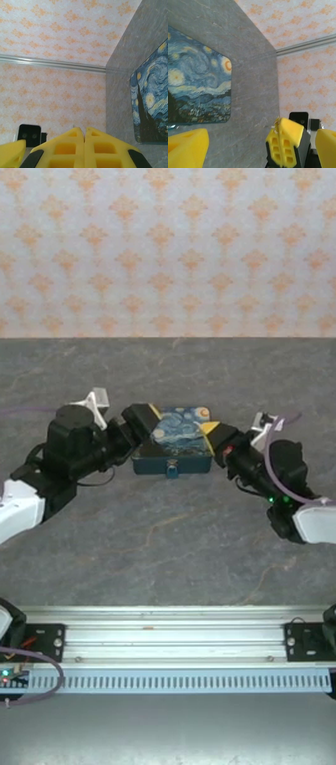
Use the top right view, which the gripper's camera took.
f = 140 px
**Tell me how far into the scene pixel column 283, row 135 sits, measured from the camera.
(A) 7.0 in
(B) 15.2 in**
A

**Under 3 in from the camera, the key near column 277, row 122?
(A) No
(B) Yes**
A

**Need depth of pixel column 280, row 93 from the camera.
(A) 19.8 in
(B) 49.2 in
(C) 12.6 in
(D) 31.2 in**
D

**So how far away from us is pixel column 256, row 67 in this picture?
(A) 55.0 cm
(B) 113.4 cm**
A

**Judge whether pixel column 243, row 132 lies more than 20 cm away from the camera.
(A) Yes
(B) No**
A

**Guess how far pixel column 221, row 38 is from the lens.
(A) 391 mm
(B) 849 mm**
A

